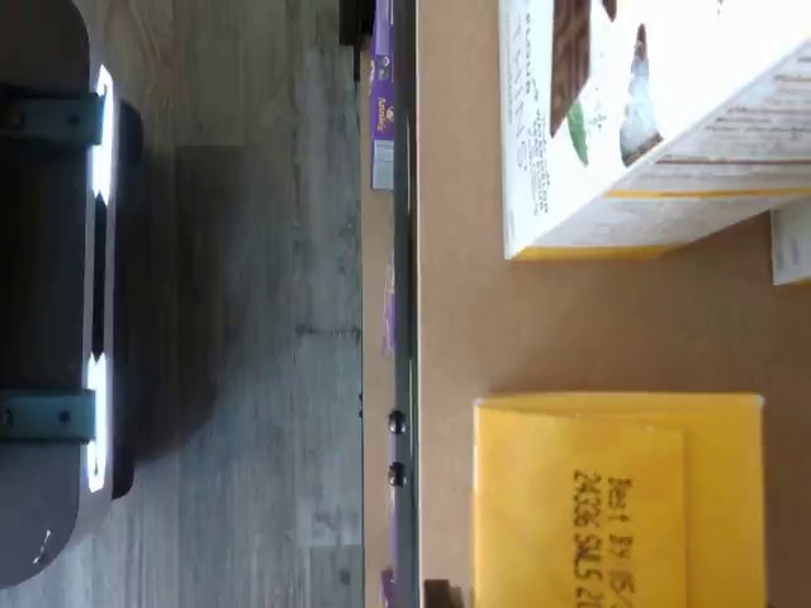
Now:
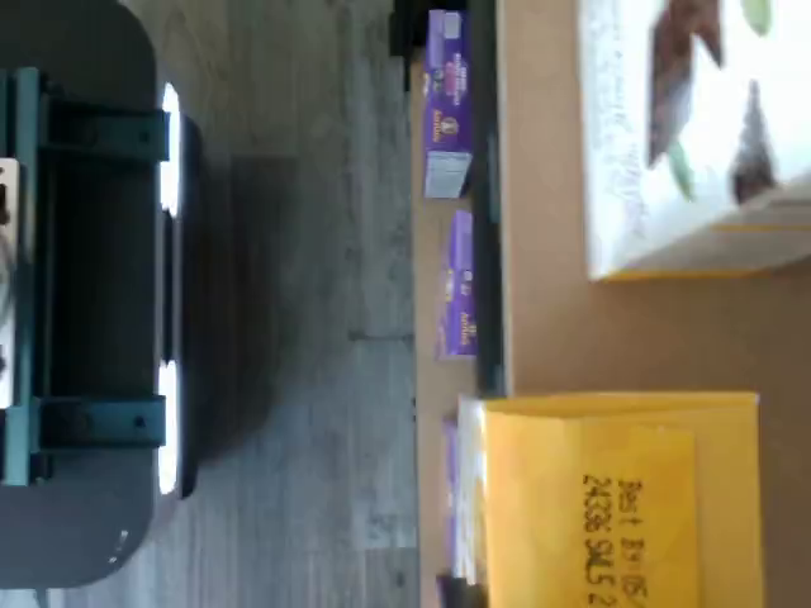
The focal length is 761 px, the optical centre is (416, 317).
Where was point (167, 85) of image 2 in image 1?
[102, 68]
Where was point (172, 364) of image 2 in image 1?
[103, 357]
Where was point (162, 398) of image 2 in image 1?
[91, 392]
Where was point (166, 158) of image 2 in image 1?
[97, 143]
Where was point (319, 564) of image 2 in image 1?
[263, 563]
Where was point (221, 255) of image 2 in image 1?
[163, 246]
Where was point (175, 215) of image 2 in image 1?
[108, 203]
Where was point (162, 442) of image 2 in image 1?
[90, 438]
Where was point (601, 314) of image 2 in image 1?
[517, 296]
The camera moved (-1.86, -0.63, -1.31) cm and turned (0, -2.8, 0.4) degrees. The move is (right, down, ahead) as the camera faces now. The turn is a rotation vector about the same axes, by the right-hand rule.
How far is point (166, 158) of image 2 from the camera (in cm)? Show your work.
In image 1: (97, 143)
Lens distortion: small
With the camera's turn undone = (97, 143) rotated by (0, 2.8, -0.4) degrees = (139, 148)
Disparity in x = 139 - 166 = -27 px
Pixels from centre = 139 - 416 = -277 px
Depth = (focal length * move right - pixels from centre * move ahead) / disparity = (761 * (-1.86) - (-277) * (-1.31)) / (-27) = (-1415.46 - 362.87) / (-27) = -1778.33 / (-27) = 65.9 cm
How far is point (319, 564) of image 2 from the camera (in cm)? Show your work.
In image 1: (263, 563)
Lens distortion: small
With the camera's turn undone = (263, 563) rotated by (0, 2.8, -0.4) degrees = (303, 562)
Disparity in x = 303 - 319 = -16 px
Pixels from centre = 303 - 416 = -113 px
Depth = (focal length * move right - pixels from centre * move ahead) / disparity = (761 * (-1.86) - (-113) * (-1.31)) / (-16) = (-1415.46 - 148.03) / (-16) = -1563.49 / (-16) = 97.7 cm
